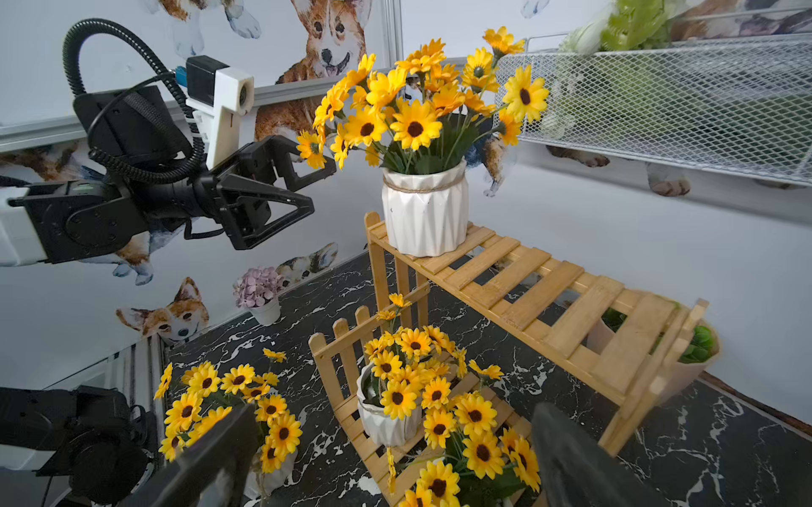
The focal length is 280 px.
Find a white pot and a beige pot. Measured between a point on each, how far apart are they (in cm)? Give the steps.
White pot: at (426, 219), depth ~ 27.4 cm
Beige pot: at (686, 372), depth ~ 35.2 cm
Gap in the image plane ~ 37.3 cm
Depth gap = 35.2 - 27.4 = 7.8 cm
Straight-line distance = sqrt(gap in the image plane**2 + depth gap**2) = sqrt(37.3**2 + 7.8**2) = 38.1 cm
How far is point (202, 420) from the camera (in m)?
0.310
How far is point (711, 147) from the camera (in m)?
0.295
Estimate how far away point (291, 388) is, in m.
0.509
